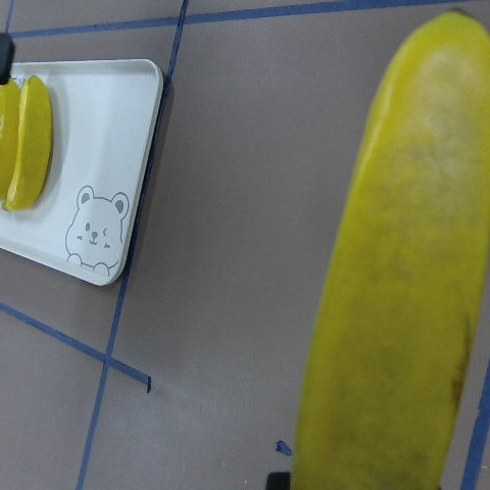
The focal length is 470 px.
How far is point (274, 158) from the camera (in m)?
0.449
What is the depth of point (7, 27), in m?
0.745
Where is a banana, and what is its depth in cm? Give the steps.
Location: (399, 308)
Edges: (336, 241), (485, 273)
Span in the image = √((485 − 336)² + (273 − 241)²) = 152 px
Real span ≈ 4.0 cm
Distance from the camera = focal length × real span / span in the image = 470 × 4.0 / 152 = 12.4 cm
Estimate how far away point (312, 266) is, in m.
0.415
